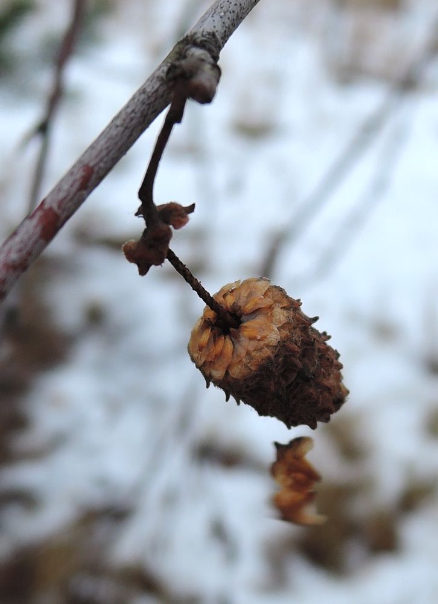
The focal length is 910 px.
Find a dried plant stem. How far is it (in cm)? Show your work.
Pixel: (202, 291)
Edges: (167, 252), (235, 327)
Size in the image = √((235 - 167)² + (327 - 252)²) = 101 px
True size ≈ 1.1 cm
Depth = focal length · true size / size in the image = 910 · 1.1 / 101 = 9.9 cm
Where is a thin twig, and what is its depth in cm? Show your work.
Pixel: (157, 156)
Edges: (146, 224), (180, 87)
Size in the image = √((180 - 146)² + (224 - 87)²) = 141 px
True size ≈ 1.3 cm
Depth = focal length · true size / size in the image = 910 · 1.3 / 141 = 8.4 cm
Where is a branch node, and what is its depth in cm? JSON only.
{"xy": [196, 72], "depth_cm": 8.0}
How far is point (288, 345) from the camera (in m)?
0.105
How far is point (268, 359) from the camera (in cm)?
10.2
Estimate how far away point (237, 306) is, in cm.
10.7
